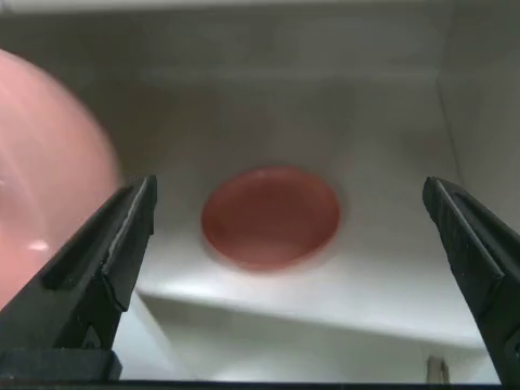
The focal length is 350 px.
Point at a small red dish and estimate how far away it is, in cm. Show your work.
Location: (270, 217)
Edges: (206, 239), (336, 196)
Size in the image = √((336 - 206)² + (239 - 196)²) = 137 px
True size ≈ 17.0 cm
Depth = focal length × true size / size in the image = 350 × 17.0 / 137 = 43.4 cm
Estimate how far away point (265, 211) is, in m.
0.45
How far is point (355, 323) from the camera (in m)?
0.35
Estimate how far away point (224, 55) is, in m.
0.70
